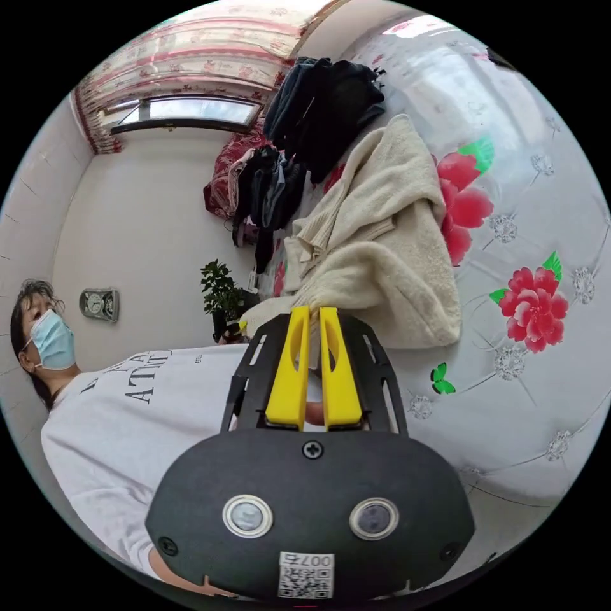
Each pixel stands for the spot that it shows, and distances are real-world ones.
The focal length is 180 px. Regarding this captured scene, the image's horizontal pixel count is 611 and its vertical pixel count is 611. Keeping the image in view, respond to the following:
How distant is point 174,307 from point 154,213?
3.599 feet

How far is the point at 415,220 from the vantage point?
243 millimetres

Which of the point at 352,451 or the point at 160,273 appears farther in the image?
the point at 160,273

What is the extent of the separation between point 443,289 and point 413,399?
170 millimetres

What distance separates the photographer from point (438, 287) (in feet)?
0.678

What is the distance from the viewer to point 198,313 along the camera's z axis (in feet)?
5.553

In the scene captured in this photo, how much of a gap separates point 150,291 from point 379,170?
2.106 m

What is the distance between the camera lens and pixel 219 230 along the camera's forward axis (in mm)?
1738

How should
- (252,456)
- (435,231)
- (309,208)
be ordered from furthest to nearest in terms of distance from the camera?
(309,208), (435,231), (252,456)

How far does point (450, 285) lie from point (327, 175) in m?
0.704

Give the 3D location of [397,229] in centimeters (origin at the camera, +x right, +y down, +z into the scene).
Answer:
(17.7, -15.3, 29.0)

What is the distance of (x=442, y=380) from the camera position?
0.643ft

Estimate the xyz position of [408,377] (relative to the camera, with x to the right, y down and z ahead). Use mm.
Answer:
(165, 105, 242)

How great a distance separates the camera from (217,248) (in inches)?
68.95

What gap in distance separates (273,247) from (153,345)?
1.618m

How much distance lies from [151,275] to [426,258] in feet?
7.126

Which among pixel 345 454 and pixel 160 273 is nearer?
pixel 345 454

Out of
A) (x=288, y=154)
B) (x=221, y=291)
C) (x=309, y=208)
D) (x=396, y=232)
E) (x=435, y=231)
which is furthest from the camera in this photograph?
(x=221, y=291)

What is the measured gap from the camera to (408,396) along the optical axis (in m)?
0.236

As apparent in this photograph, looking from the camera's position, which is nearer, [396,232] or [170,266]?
[396,232]

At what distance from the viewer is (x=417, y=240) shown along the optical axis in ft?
0.803

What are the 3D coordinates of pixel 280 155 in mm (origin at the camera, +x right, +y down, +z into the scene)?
(-126, -864, 772)

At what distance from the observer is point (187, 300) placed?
64.41 inches
